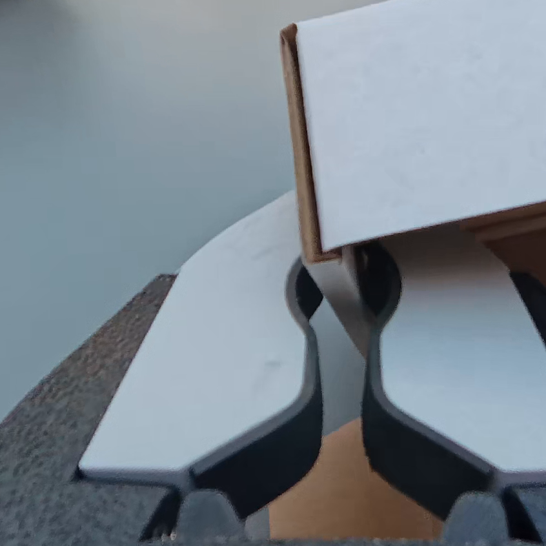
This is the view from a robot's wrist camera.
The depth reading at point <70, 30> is 0.303 m.
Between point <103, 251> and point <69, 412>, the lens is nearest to point <69, 412>.
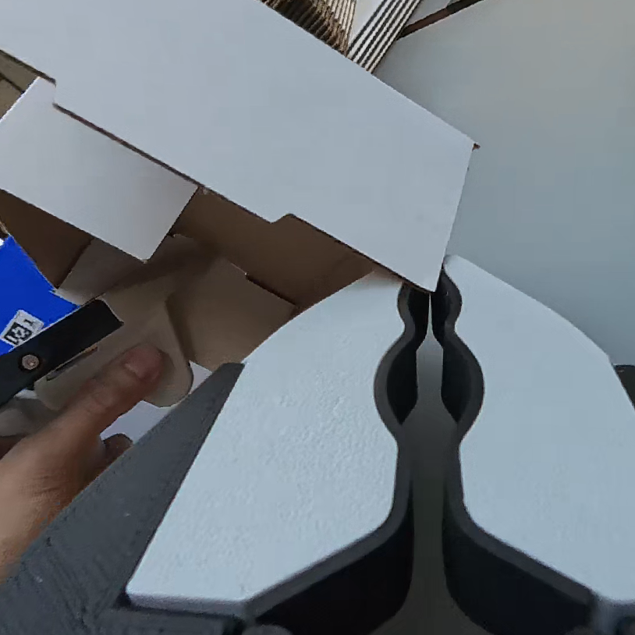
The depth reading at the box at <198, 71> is 0.121 m.
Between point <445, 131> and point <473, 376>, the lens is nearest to point <473, 376>.
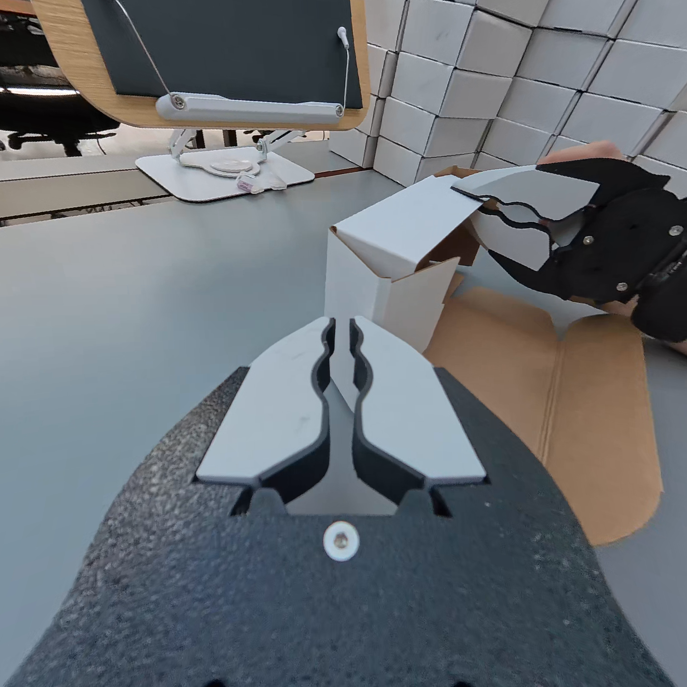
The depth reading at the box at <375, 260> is 0.145 m.
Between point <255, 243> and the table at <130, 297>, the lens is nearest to the table at <130, 297>.
